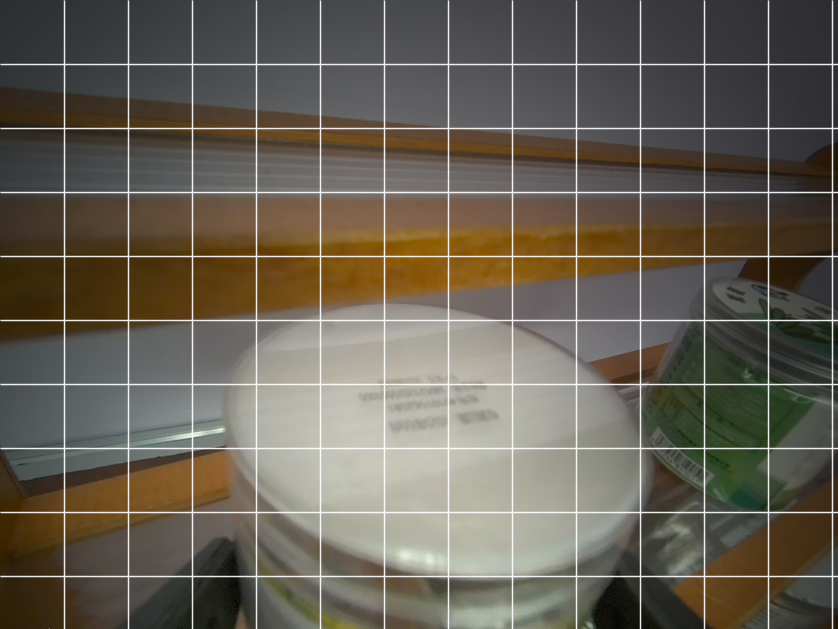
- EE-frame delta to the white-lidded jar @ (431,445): Right: 4 millimeters / up: 33 millimeters / back: 3 millimeters.
